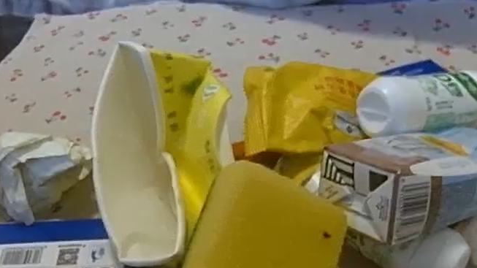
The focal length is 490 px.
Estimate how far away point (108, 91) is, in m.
0.287
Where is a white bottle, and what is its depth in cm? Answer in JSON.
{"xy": [429, 101], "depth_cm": 28.4}
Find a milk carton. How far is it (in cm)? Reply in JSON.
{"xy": [429, 181], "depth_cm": 22.2}
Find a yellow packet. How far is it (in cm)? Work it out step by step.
Location: (297, 104)
Edge pixels: (247, 110), (355, 108)
Apparent span = sqrt((355 - 247)^2 + (110 - 108)^2) = 108 px
Actual span ≈ 7.0 cm
Distance = focal length * actual span / apparent span = 490 * 7.0 / 108 = 31.8 cm
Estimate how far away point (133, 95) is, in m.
0.295
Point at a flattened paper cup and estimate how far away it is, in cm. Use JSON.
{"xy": [136, 163], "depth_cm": 28.3}
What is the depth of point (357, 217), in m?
0.235
